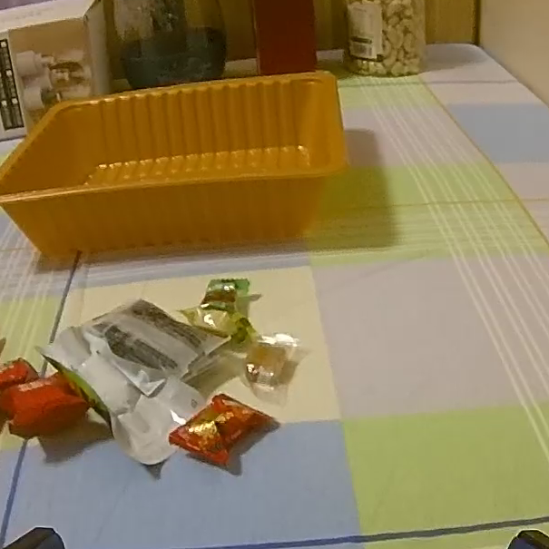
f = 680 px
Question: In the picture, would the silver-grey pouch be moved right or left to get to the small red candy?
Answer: right

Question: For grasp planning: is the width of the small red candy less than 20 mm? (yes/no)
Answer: No

